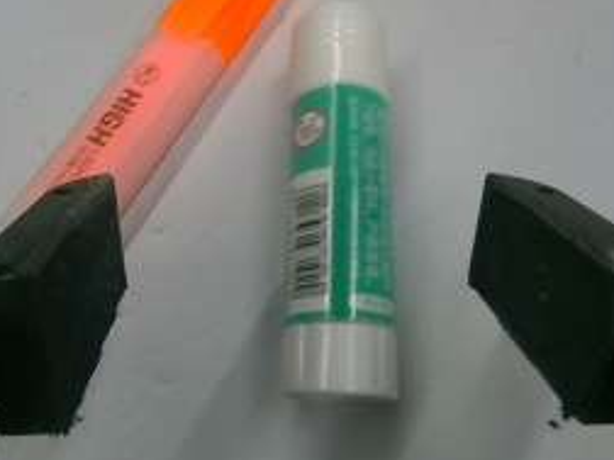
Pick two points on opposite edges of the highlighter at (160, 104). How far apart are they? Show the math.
Actual span ~ 2.3 cm
Edges: (120, 72), (185, 123)
Apparent span = sqrt((185 - 120)**2 + (123 - 72)**2) = 83 px
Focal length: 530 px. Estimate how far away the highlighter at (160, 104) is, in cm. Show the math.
Depth = focal length * actual span / apparent span = 530 * 2.3 / 83 = 14.7 cm
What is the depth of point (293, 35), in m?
0.14
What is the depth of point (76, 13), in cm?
17.6
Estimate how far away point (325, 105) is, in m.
0.12
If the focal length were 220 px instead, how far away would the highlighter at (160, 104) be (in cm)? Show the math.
Depth = focal length * actual span / apparent span = 220 * 2.3 / 83 = 6.1 cm
